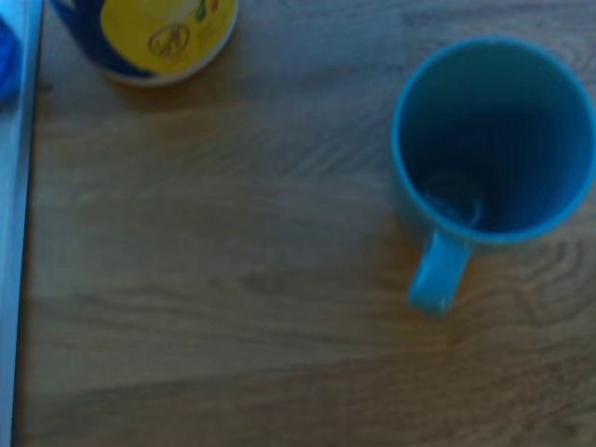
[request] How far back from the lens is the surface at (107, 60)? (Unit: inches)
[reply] Approx. 13 inches.
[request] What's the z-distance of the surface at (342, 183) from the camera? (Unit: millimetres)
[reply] Approx. 337 millimetres.
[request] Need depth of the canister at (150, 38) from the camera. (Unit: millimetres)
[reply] Approx. 312 millimetres.
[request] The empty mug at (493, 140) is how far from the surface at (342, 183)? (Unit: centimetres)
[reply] Approx. 9 centimetres.
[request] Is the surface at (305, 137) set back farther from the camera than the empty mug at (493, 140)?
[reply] Yes.
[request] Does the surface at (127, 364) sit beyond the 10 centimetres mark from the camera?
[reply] Yes.
